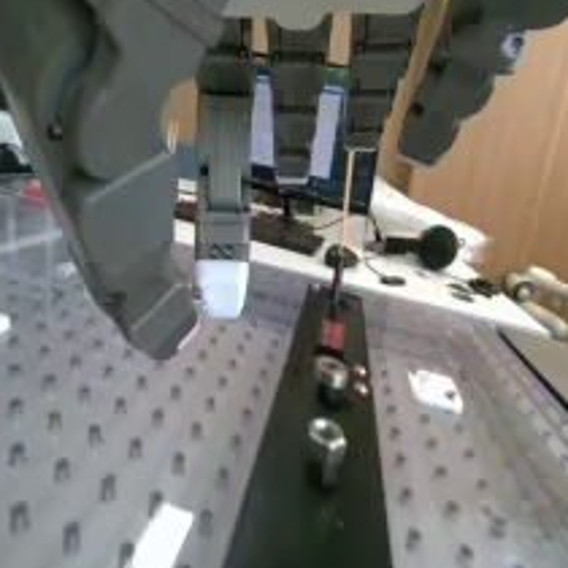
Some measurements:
> How far is point (12, 517) from me, looking through this camera?
Approximately 155 mm
> Which is the closer of the two, point (220, 380) or point (428, 463)?
Point (428, 463)
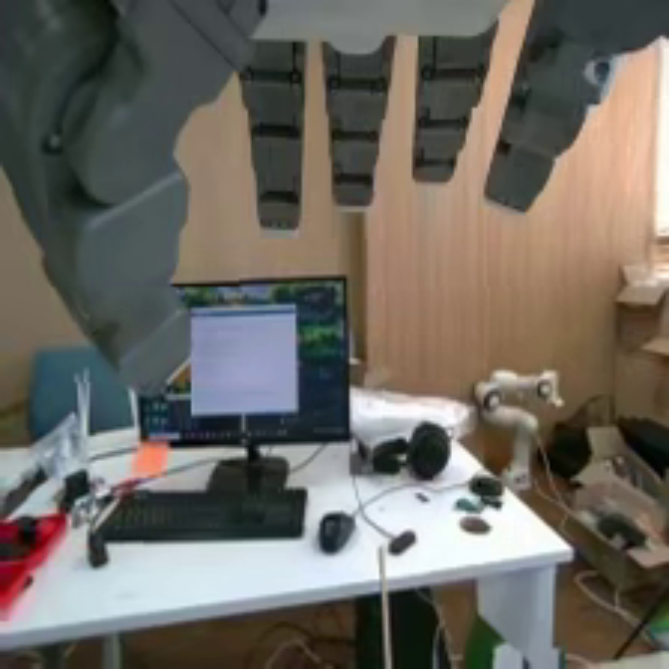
> How far is point (344, 324) from me, looking through this camera?
Approximately 1069 mm
> Which is the closer of the two, point (476, 174) or point (204, 398)?
Point (204, 398)
